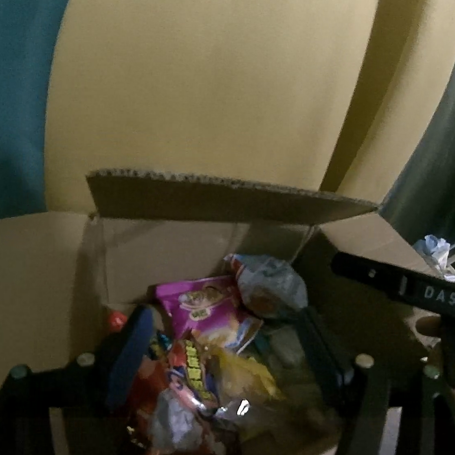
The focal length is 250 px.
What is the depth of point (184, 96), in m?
0.168
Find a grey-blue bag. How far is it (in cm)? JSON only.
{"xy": [269, 284], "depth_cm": 25.1}
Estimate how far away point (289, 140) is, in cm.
22.4
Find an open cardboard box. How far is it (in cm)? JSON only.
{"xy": [20, 293], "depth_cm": 11.7}
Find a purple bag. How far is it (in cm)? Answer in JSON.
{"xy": [208, 310], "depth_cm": 25.7}
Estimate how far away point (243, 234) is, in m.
0.285
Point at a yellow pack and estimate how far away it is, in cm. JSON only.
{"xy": [244, 374], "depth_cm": 19.6}
